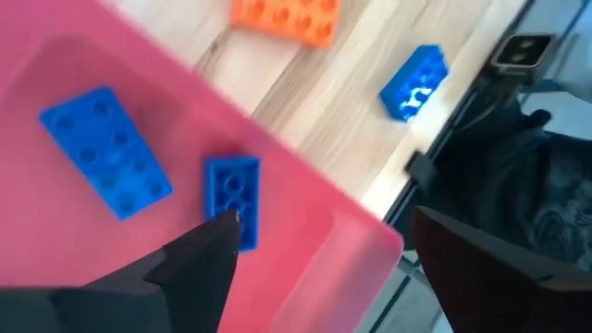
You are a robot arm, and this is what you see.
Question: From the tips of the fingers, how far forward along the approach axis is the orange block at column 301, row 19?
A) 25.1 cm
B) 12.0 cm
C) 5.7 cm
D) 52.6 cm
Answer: B) 12.0 cm

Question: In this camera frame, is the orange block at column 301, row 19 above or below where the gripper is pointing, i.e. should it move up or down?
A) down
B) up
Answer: B) up

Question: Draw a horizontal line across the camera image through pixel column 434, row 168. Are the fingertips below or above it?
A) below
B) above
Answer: A) below

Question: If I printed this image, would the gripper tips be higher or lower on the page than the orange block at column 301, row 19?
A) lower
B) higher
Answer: A) lower

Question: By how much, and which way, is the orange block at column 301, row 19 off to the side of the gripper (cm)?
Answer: left 0.9 cm

